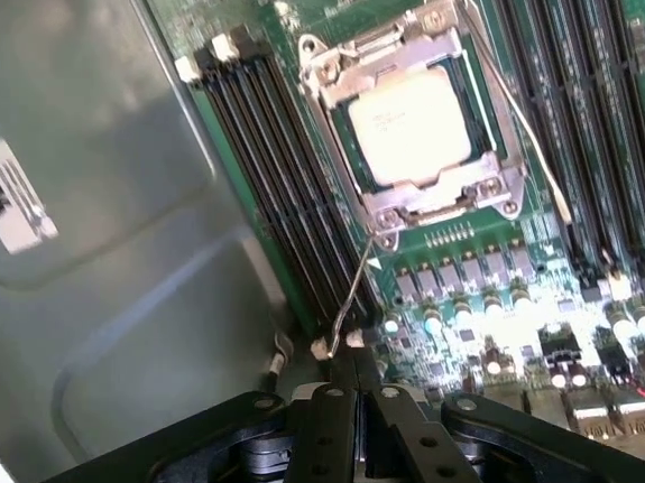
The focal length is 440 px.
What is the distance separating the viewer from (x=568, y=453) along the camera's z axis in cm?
8.3

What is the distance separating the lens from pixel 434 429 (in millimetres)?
89

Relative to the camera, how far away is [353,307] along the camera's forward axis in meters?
0.23

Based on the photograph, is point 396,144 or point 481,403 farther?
point 396,144

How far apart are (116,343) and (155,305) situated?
0.074 feet

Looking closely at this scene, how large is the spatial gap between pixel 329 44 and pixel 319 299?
124mm

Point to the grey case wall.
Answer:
(80, 241)

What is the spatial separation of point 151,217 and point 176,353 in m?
0.05

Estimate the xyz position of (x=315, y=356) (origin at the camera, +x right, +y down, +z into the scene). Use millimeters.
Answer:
(-4, 64, 245)

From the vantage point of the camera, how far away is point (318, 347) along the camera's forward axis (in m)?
0.23

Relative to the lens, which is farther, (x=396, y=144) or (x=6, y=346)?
(x=396, y=144)

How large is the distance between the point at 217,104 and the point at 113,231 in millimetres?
82

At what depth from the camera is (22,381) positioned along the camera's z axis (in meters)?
0.11

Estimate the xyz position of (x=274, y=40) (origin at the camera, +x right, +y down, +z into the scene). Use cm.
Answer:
(-2.1, -8.7, 18.8)

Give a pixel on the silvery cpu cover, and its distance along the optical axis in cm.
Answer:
(432, 201), 19.1 cm

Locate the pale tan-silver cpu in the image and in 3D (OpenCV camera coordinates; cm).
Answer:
(411, 123), at (3.6, -4.8, 17.9)

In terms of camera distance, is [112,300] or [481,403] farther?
[112,300]

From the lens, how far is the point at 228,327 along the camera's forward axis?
0.642 ft

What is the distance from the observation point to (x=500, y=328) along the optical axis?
0.695 feet

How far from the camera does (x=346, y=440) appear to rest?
8.6cm
